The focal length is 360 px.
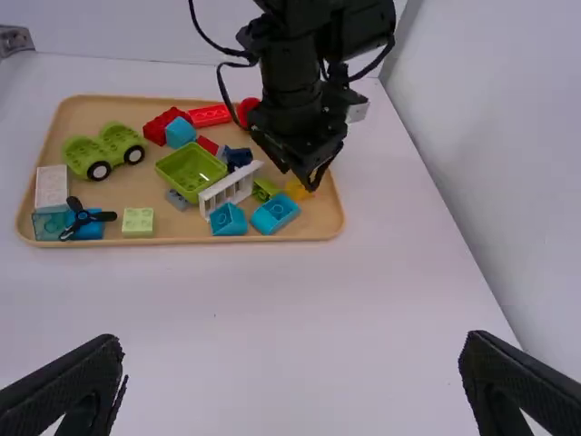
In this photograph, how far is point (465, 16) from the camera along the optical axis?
1.740 feet

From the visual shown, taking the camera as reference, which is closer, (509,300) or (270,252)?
(270,252)

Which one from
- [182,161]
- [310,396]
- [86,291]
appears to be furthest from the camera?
[182,161]

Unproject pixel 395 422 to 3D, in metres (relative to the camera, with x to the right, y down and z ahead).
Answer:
(0.099, 0.192, 0.337)

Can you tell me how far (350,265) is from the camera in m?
0.439

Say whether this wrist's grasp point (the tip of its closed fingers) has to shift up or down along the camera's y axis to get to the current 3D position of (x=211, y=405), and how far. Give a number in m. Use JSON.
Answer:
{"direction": "down", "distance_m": 0.130}

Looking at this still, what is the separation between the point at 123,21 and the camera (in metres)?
0.572

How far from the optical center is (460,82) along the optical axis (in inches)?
21.30

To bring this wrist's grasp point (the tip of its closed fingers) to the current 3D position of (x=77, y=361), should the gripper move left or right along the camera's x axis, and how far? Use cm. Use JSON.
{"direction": "left", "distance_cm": 4.7}

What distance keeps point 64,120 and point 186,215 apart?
244 mm

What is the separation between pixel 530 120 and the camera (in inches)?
16.89

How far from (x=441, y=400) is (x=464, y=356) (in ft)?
1.047

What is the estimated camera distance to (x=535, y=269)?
425mm

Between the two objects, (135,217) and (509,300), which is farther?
(509,300)

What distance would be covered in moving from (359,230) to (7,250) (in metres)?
0.404

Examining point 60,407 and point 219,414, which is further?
point 219,414

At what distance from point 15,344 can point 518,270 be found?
0.554m

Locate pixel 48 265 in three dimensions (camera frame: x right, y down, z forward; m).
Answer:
(-0.255, 0.046, 0.370)

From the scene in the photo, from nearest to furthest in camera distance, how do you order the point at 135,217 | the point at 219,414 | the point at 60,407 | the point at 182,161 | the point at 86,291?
the point at 60,407 < the point at 219,414 < the point at 86,291 < the point at 135,217 < the point at 182,161

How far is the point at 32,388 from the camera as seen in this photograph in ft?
0.212

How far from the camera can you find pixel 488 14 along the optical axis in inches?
19.18

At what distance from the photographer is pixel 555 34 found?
0.399 m

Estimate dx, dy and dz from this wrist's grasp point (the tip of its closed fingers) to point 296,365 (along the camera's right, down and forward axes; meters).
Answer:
(0.004, 0.108, 0.259)

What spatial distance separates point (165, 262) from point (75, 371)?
1.102 ft

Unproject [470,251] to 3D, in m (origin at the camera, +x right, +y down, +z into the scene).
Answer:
(0.263, 0.042, 0.521)

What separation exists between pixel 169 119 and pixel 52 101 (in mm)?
186

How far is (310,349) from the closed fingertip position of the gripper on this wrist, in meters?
0.289
